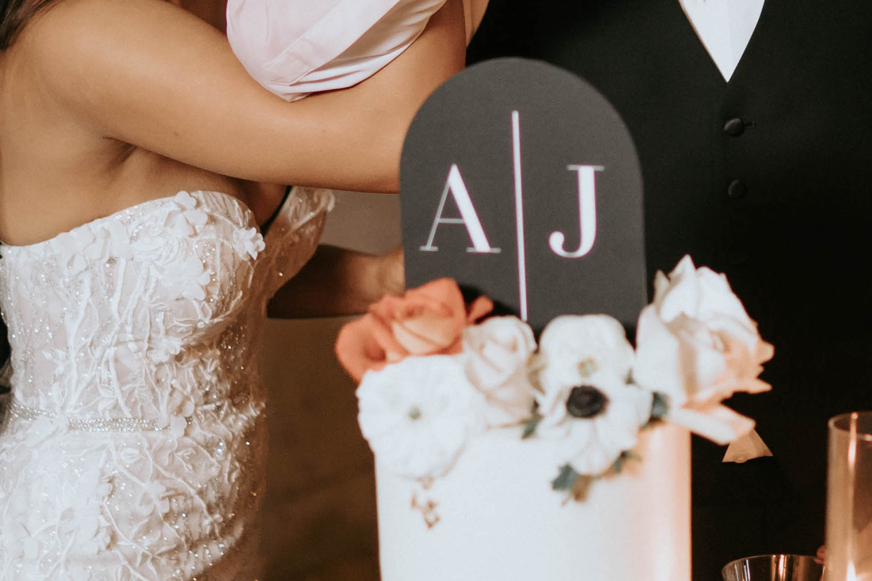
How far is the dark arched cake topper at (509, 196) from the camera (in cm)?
112.0
